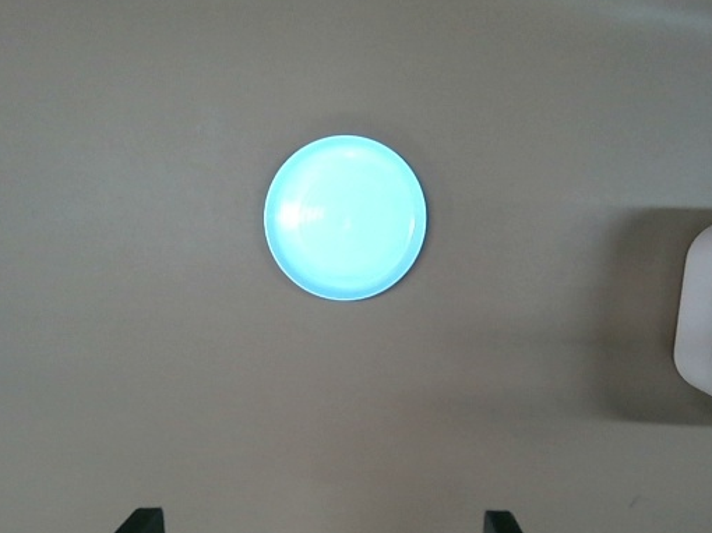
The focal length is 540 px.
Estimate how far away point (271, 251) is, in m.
0.62
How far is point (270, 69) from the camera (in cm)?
61.4
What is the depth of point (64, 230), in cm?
64.6
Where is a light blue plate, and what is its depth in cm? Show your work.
Location: (345, 215)
Edge pixels: (344, 136), (344, 300)
Size in pixels = 300 - 136 = 164 px
True size ~ 18.7 cm
Distance = focal length * true size / size in pixels = 540 * 18.7 / 164 = 61.6 cm
